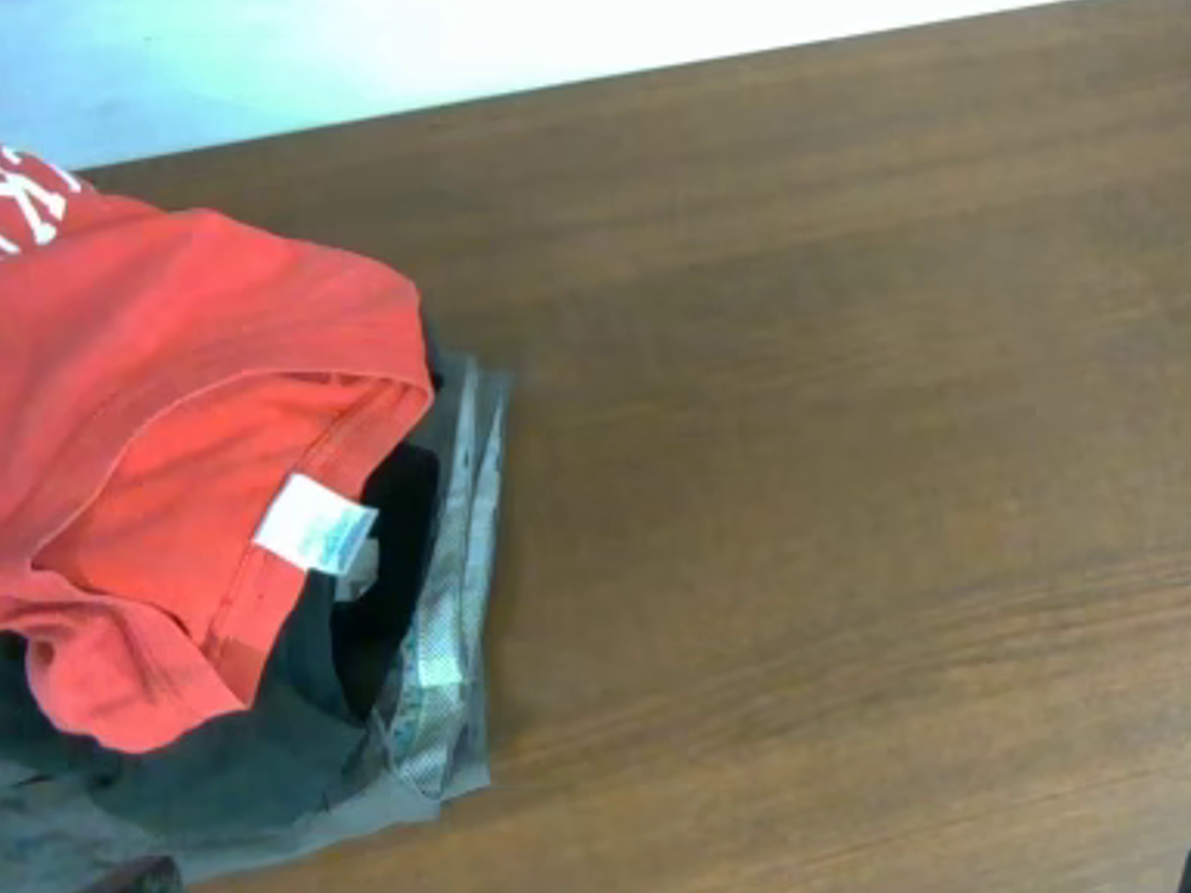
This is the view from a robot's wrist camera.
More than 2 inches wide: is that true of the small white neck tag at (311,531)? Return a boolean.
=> false
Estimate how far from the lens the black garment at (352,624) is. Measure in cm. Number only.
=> 45.7
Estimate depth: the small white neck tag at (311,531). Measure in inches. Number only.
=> 15.5
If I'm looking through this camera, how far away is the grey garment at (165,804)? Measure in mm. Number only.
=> 385
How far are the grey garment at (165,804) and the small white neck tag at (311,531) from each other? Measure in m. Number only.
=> 0.118
